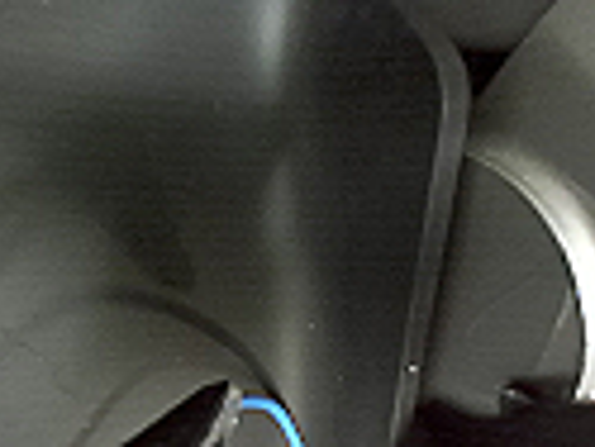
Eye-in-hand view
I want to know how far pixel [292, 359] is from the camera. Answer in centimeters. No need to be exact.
16 cm
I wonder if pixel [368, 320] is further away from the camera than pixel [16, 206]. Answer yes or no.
yes
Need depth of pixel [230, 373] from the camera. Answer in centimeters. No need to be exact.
15 cm
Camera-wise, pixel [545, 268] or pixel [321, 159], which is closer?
pixel [545, 268]
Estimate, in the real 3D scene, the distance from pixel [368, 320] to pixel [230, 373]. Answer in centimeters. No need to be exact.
5 cm
